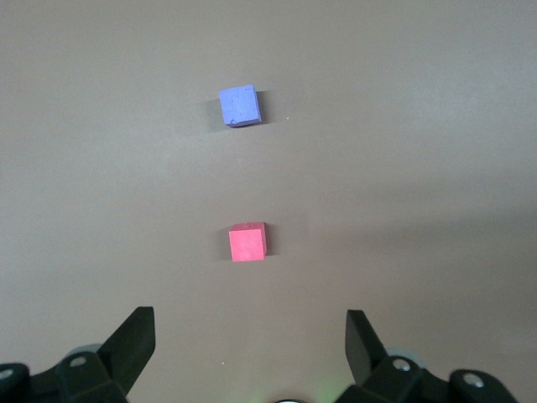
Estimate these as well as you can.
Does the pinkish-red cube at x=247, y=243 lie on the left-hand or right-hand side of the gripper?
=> left
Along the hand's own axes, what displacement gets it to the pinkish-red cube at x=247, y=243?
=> 3.3 cm to the left, 4.6 cm down, 42.6 cm forward
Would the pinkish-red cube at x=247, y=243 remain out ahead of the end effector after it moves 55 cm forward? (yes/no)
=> no
